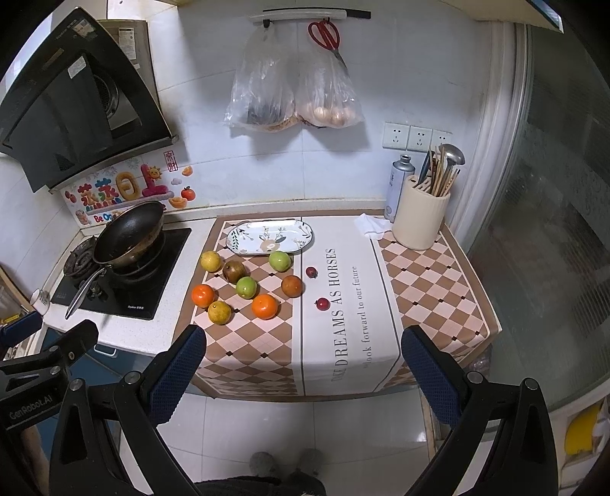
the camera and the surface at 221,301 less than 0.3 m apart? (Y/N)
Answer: N.
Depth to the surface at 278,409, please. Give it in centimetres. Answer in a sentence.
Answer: The surface at 278,409 has a depth from the camera of 103.3 cm.
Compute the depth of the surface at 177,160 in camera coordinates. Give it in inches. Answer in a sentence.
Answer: The camera sees the surface at 177,160 at a depth of 27.5 in.
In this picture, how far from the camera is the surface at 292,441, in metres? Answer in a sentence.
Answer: Seen from the camera, the surface at 292,441 lies at a depth of 0.911 m.
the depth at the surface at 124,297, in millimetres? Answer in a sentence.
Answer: The distance between the lens and the surface at 124,297 is 599 mm.
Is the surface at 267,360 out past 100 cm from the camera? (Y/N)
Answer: N.
